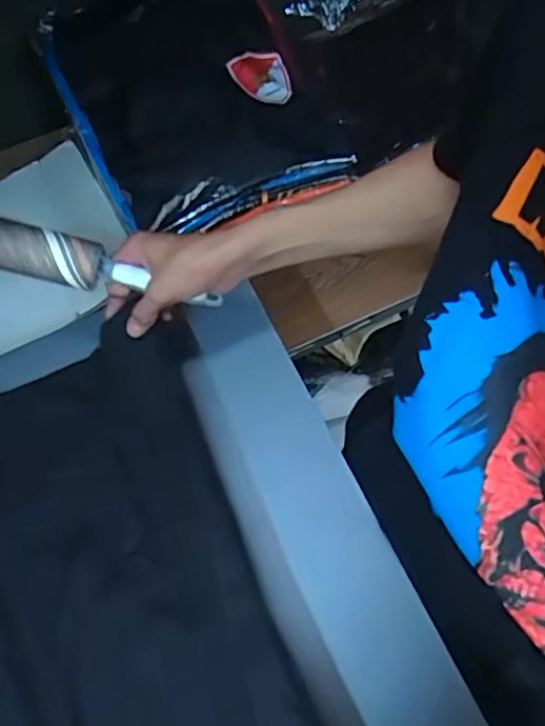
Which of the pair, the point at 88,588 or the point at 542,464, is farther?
the point at 88,588

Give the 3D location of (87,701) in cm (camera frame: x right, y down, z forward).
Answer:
(-15.4, 28.0, 52.5)

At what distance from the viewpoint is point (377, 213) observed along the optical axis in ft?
1.705

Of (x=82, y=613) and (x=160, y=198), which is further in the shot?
(x=160, y=198)

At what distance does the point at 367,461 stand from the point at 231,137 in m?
0.387

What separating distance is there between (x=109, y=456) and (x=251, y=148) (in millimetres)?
365

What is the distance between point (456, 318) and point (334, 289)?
0.767 metres

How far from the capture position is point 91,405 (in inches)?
23.37

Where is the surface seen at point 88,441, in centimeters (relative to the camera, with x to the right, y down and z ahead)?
(-17.4, 7.4, 58.5)

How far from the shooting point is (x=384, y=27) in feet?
2.829

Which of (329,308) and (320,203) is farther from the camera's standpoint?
(329,308)

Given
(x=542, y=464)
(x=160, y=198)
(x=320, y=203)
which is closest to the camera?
(x=542, y=464)

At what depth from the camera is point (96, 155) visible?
715 millimetres

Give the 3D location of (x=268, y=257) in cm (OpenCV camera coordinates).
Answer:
(-0.3, -9.3, 53.5)

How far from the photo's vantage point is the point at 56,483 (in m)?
0.575

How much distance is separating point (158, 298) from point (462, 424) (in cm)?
27.5

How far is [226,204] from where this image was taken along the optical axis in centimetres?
65.5

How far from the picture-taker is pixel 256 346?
0.660 meters

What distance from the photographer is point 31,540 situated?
0.561m

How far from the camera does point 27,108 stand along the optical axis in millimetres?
813

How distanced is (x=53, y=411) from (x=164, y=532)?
0.158 m

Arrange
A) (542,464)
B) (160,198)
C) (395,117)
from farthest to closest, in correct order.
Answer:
(395,117) > (160,198) > (542,464)

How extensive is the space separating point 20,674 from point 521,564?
0.415 metres
